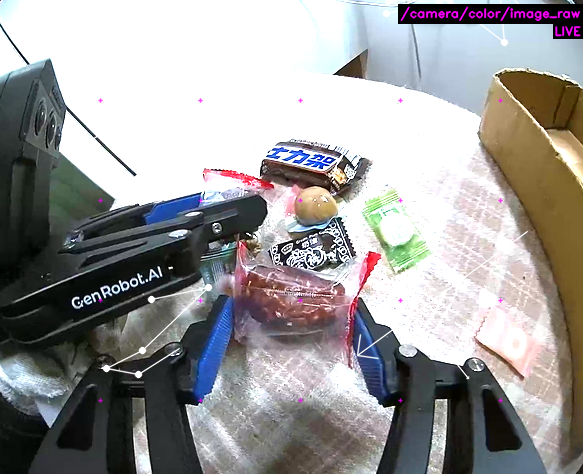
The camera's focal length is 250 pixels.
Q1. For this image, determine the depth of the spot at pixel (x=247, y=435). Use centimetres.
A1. approx. 10.5 cm

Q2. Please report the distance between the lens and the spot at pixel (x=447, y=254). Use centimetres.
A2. approx. 12.2 cm

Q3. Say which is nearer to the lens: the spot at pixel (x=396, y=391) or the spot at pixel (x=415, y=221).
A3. the spot at pixel (x=396, y=391)

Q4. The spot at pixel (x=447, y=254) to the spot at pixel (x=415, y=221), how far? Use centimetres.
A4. approx. 2.8 cm

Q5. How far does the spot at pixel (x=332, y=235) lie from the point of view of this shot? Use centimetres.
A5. approx. 14.3 cm

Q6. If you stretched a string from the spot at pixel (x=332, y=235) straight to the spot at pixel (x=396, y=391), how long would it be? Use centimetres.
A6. approx. 9.6 cm

